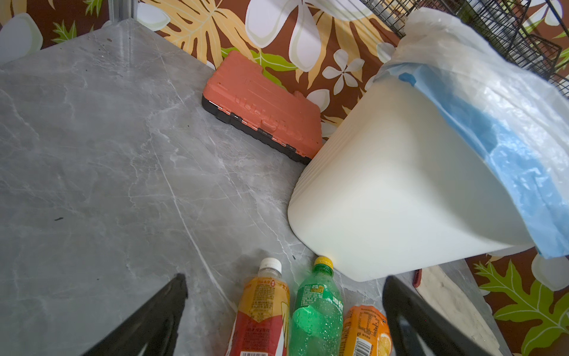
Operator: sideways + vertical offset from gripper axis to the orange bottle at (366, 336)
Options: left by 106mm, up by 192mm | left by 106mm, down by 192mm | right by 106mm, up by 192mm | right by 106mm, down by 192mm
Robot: right by 106mm, down by 192mm
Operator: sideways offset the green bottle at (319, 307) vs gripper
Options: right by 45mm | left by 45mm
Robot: right by 45mm
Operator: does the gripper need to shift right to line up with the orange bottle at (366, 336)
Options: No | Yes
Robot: Yes
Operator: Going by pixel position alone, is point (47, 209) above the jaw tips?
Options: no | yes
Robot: yes
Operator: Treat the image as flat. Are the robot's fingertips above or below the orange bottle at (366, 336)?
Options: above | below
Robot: above
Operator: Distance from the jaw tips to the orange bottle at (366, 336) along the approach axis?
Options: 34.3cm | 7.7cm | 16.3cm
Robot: 7.7cm
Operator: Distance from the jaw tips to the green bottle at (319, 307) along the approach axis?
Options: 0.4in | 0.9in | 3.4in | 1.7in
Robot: 3.4in
